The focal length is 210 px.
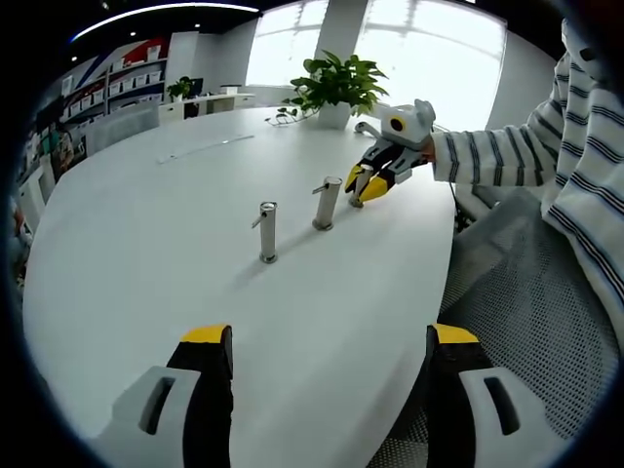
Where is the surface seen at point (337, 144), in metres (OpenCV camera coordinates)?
(0.036, -0.287, 0.587)

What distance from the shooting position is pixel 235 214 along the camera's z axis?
250 millimetres

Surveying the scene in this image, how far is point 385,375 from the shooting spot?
135 mm

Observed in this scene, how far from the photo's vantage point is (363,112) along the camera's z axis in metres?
0.864

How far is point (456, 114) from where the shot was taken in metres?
1.616

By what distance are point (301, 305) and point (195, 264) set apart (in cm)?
11.7

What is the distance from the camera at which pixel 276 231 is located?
0.241 m

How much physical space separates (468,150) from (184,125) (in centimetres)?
97.5

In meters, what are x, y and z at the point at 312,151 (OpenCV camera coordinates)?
(-0.035, -0.220, 0.492)

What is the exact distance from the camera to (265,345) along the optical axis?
140mm

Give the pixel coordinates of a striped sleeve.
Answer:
(497,157)

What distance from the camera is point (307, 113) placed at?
36.19 inches

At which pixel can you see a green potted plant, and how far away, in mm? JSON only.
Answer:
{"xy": [336, 87], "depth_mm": 648}

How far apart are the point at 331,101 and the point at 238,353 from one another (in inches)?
32.54

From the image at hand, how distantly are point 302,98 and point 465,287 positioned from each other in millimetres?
809

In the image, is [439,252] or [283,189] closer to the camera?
[439,252]

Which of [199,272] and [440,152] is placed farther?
[440,152]

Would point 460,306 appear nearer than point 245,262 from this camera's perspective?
No

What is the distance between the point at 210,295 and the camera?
159mm
